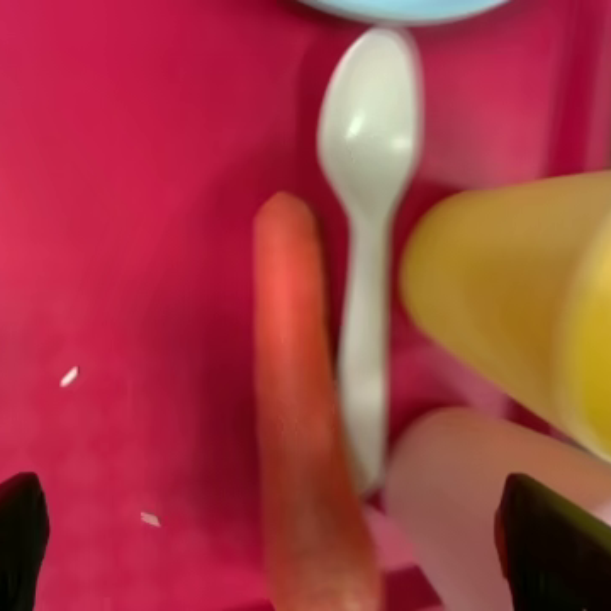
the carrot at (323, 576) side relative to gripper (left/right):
Right
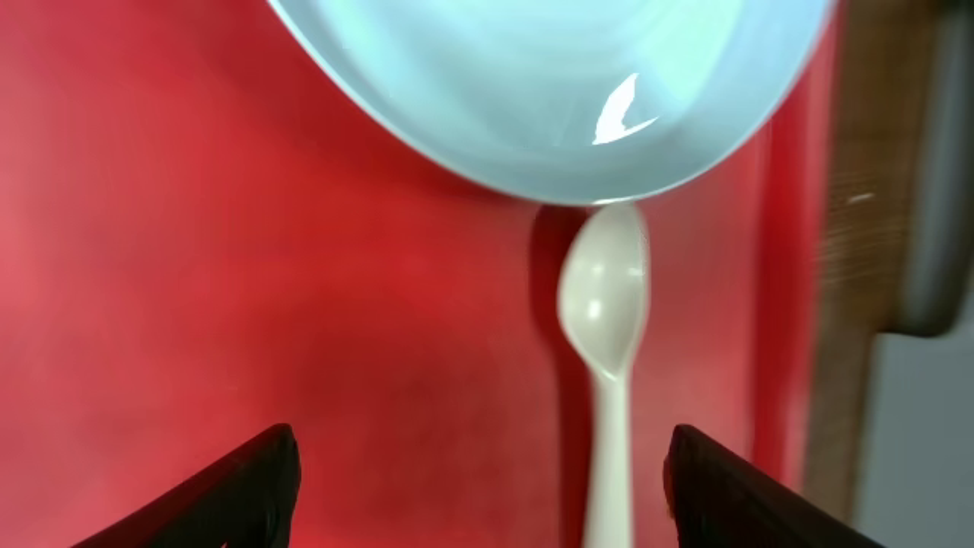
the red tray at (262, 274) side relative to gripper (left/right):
Left
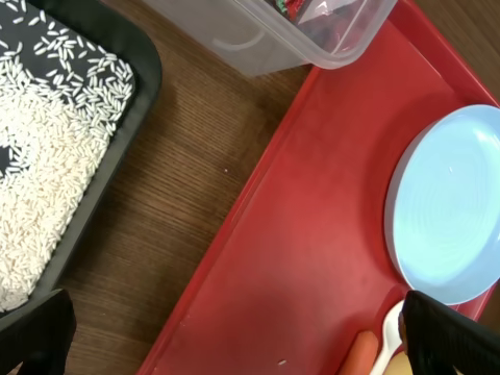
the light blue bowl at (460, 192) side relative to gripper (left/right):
Right
